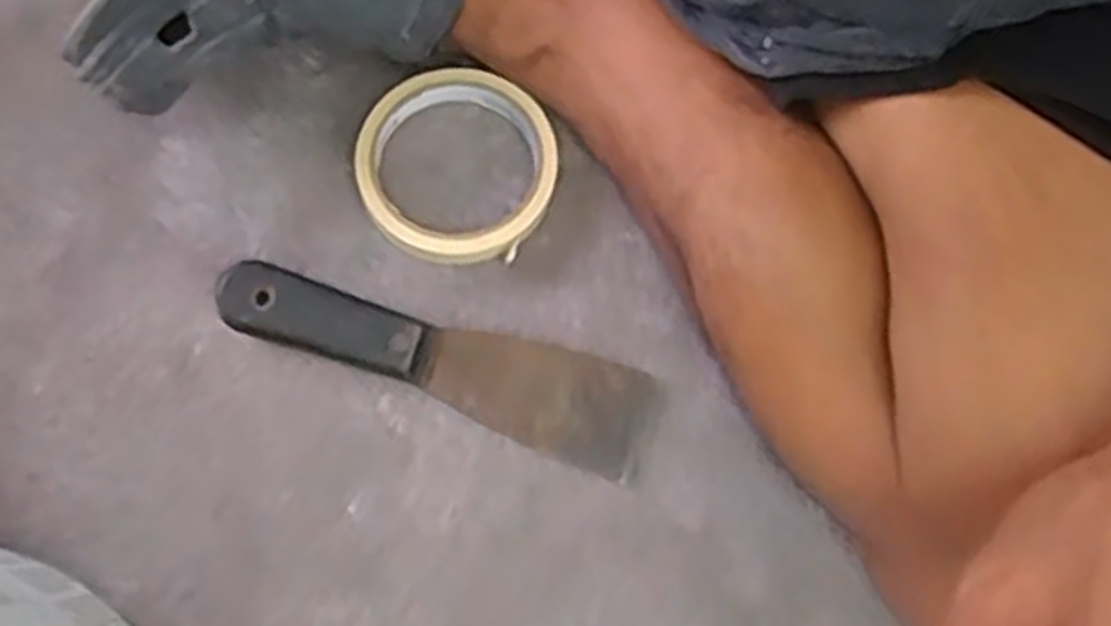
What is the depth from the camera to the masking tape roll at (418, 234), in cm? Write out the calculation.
Edge pixels: (352, 166), (560, 166)
Real size across the view ~ 9.9 cm
Size in the image = 560 - 352 = 208 px
Focal length ~ 1100 px
Distance from the camera = focal length * real size / size in the image = 1100 * 9.9 / 208 = 52.4 cm
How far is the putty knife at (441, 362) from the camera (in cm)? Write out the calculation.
Edge pixels: (215, 288), (647, 431)
Real size across the view ~ 20.5 cm
Size in the image = sqrt((647 - 215)**2 + (431 - 288)**2) = 455 px
Distance from the camera = focal length * real size / size in the image = 1100 * 20.5 / 455 = 49.6 cm
